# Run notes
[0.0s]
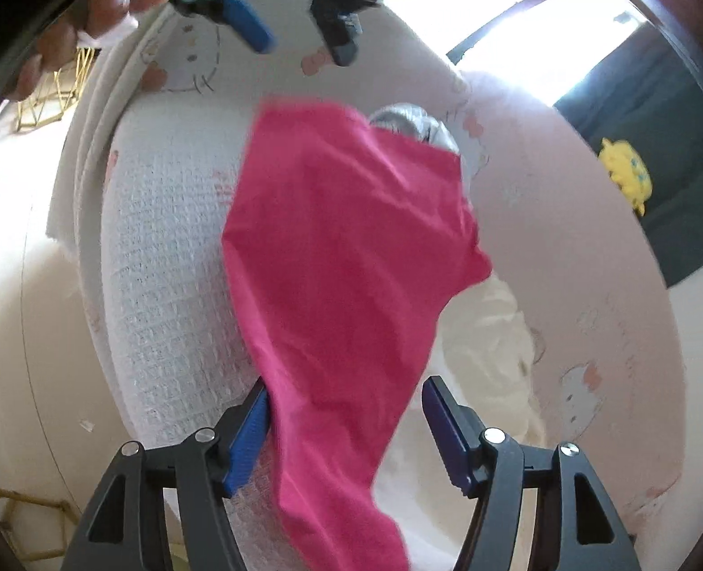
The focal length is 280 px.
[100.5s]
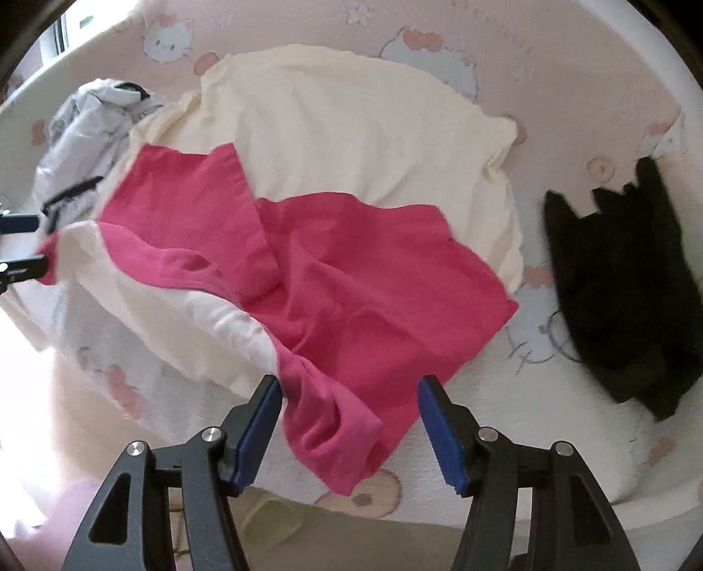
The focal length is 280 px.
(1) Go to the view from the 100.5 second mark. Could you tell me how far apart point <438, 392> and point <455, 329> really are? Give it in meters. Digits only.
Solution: 0.098
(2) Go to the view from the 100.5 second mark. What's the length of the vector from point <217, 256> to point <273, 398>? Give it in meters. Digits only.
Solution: 0.130
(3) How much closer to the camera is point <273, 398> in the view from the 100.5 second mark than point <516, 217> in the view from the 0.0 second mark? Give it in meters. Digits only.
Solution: 0.364
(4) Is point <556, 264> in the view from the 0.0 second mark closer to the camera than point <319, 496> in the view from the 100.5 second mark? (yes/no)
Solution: No.
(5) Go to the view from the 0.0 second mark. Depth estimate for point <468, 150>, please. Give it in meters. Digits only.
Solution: 0.498
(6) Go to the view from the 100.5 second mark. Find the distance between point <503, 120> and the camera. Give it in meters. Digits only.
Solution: 0.307
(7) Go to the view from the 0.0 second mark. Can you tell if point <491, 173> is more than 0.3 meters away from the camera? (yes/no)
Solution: Yes.
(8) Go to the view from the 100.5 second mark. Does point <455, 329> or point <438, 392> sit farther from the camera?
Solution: point <455, 329>
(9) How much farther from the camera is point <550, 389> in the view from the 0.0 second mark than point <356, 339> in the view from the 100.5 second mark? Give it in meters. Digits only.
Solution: 0.200
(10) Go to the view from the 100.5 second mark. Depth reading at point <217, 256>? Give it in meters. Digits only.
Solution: 0.185
